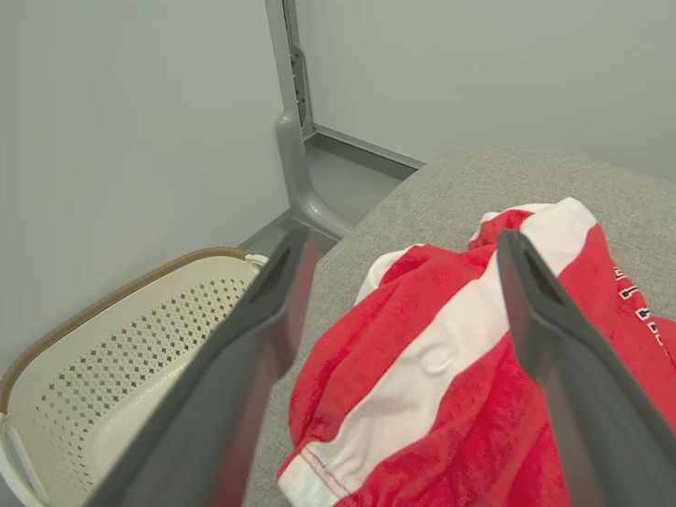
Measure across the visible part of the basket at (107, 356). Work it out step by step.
Real size: about 29.5 cm
Edges: (9, 486), (182, 257)
Apparent size = sqrt((182 - 9)^2 + (486 - 257)^2) = 287 px
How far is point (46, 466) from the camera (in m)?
0.417
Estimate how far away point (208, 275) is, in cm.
62.1
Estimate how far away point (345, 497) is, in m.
0.164
